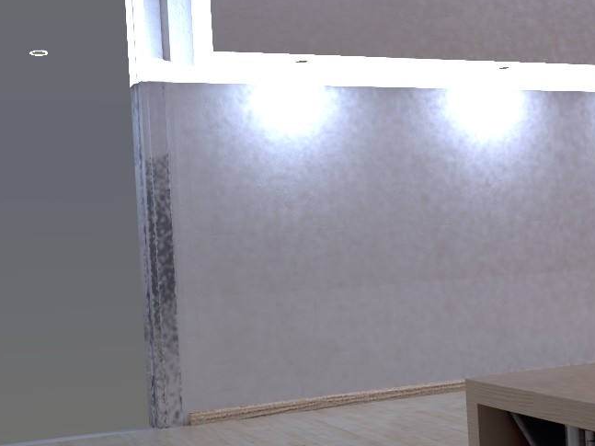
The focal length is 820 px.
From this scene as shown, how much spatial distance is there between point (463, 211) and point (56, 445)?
6.41ft

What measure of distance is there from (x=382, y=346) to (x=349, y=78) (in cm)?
112

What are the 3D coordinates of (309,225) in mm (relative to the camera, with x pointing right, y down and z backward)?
(47, 12, -3311)

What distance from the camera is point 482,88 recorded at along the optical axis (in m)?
3.69

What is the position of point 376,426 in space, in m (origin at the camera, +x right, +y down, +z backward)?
(0.28, 0.72, -2.90)

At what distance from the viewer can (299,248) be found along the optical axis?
3.29 m

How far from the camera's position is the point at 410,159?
352 cm

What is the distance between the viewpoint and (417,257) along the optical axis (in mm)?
3509

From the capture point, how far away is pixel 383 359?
11.2 ft

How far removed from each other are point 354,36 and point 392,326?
119cm

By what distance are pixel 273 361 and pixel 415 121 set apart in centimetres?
119

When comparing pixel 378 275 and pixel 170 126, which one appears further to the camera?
pixel 378 275

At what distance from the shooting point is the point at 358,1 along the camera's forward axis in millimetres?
3206

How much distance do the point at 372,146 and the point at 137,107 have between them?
1.00 metres

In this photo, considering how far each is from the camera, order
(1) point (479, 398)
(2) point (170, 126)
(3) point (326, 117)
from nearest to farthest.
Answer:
(1) point (479, 398)
(2) point (170, 126)
(3) point (326, 117)

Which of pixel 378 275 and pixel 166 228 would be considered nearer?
pixel 166 228

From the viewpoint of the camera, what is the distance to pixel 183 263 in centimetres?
309

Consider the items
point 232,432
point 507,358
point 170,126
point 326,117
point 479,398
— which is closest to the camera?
point 479,398

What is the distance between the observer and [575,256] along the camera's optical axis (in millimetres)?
3851

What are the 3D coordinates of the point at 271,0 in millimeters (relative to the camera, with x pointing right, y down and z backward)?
(-97, -824, -3059)

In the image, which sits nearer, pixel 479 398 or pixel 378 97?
pixel 479 398

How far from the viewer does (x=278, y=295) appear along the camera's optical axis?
3236mm

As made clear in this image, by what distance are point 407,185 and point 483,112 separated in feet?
1.68
